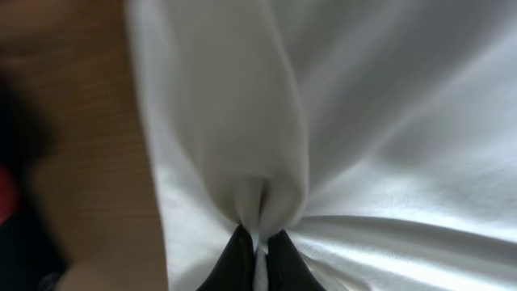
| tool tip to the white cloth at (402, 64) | 2.9in |
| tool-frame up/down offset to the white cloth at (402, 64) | up 2.4in |
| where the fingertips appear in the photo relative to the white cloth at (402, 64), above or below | below |
